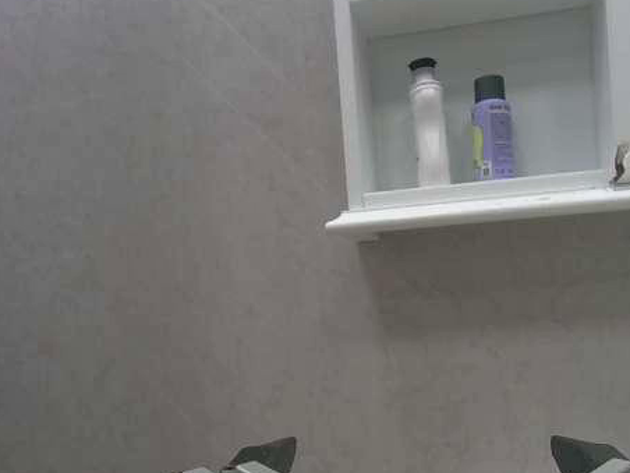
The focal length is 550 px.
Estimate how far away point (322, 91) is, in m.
0.668
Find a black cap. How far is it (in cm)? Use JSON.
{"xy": [492, 84], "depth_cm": 57.6}
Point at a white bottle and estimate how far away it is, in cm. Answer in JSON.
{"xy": [427, 91], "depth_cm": 58.0}
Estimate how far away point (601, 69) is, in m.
0.562
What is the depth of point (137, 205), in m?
0.719
